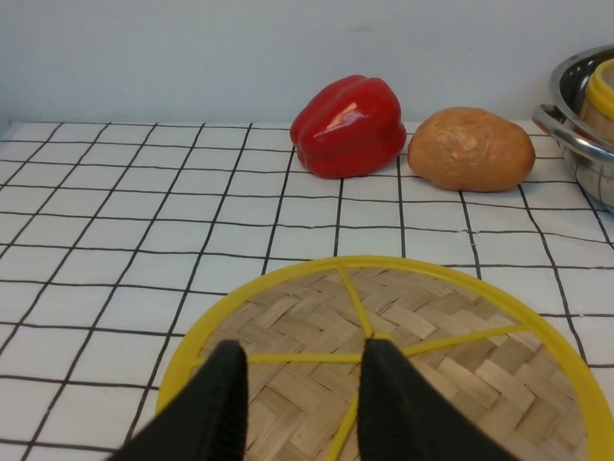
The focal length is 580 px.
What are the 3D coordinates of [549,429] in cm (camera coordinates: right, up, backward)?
(11.3, -9.3, -27.2)

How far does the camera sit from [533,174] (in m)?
0.493

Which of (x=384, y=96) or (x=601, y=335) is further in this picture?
(x=384, y=96)

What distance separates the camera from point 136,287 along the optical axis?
0.387m

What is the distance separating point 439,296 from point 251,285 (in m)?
0.118

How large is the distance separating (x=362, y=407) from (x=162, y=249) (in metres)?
0.335

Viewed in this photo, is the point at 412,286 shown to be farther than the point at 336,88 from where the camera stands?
No

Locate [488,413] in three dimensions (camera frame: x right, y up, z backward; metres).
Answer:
(0.087, -0.088, -0.279)

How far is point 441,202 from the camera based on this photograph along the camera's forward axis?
1.527 feet

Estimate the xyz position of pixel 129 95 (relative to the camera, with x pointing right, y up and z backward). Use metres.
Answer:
(-0.185, 0.141, -0.600)

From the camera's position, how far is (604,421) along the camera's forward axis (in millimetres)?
275

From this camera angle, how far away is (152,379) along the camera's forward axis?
0.320 metres

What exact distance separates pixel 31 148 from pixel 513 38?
472 mm

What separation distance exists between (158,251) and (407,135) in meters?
0.269

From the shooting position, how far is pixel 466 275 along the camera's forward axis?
1.230 ft

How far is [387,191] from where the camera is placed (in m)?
0.481

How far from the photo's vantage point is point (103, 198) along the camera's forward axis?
48.5 cm

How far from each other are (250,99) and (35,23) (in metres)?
0.219

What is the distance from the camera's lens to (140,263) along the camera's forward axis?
409mm

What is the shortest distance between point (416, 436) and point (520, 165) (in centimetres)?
40.4
